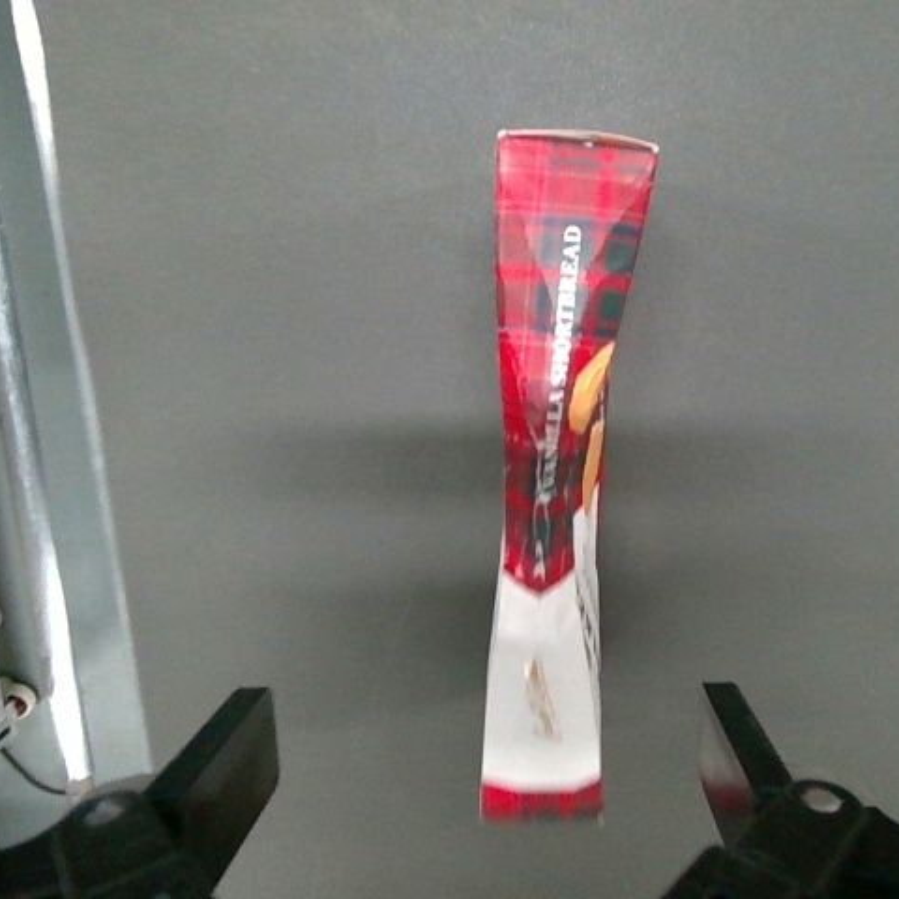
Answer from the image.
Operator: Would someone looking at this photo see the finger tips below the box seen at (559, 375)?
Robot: yes
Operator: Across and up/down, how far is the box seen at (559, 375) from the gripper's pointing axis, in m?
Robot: right by 0.018 m; up by 0.069 m
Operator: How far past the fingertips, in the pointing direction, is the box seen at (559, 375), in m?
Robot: 0.036 m
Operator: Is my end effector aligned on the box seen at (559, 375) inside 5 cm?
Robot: no
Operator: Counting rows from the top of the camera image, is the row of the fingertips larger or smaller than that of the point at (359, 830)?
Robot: smaller
